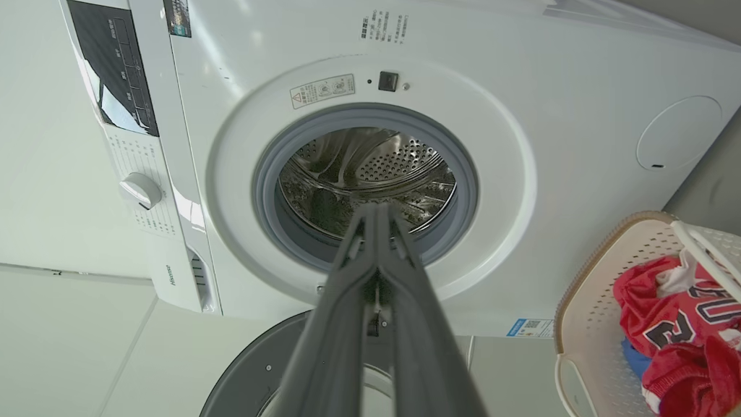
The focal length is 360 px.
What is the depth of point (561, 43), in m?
0.39
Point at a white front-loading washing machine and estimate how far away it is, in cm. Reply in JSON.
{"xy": [321, 81], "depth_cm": 42.9}
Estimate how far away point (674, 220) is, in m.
0.39
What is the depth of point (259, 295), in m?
0.65
